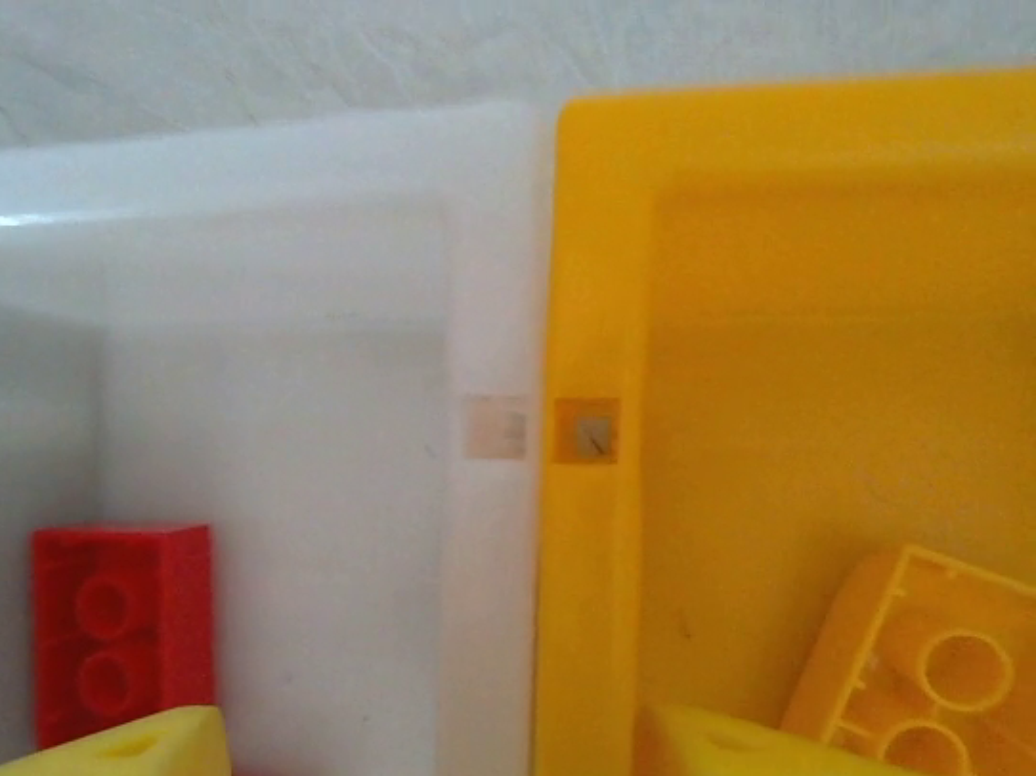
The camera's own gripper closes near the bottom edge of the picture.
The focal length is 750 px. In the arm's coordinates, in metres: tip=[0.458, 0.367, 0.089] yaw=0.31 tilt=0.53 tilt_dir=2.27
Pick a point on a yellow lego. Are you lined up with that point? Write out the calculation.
Yellow lego: at (941, 679)
Spot straight below the gripper: (427, 744)
Gap right in the picture ~ 0.076 m
Gap up in the picture ~ 0.000 m
Picture right, in the arm's axes = (cos(yaw), sin(yaw)) = (cos(0.31), sin(0.31)) = (0.952, 0.305)
Picture up, in the arm's axes = (-sin(yaw), cos(yaw)) = (-0.305, 0.952)
Move = gap right * picture right + gap up * picture up = 0.076 * (0.952, 0.305) + 0.000 * (-0.305, 0.952) = (0.072, 0.023) m
Goal = tip + move = (0.458, 0.367) + (0.072, 0.023) = (0.530, 0.390) m
Distance to move = sqrt(0.072**2 + 0.023**2) = 0.076 m
Lined up (within 0.02 m)? 0.076 >= 0.02, so no
